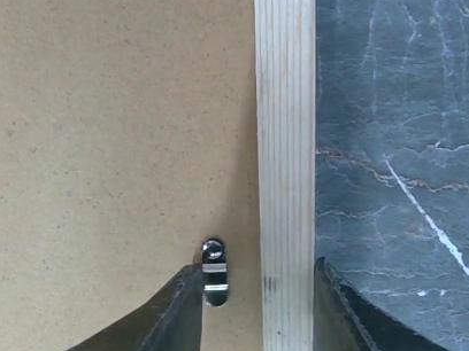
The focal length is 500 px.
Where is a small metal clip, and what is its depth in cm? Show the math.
Position in the image: (213, 249)
Endpoints: (212, 237), (217, 305)
Size in the image = √((217 - 212)² + (305 - 237)²) = 68 px
Real size ≈ 2.2 cm
Depth = focal length · real size / size in the image = 500 · 2.2 / 68 = 16.2 cm
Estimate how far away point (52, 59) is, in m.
0.132
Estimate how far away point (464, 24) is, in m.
0.141
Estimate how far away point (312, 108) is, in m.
0.135
